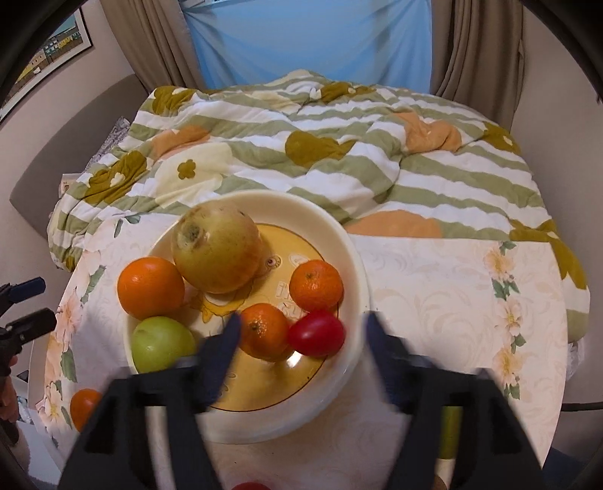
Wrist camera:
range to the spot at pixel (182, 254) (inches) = 5.7
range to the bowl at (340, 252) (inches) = 6.5
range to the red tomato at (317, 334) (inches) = 5.2
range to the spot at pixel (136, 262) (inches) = 5.8
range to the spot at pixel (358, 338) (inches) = 5.0
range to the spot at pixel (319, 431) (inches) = 5.0
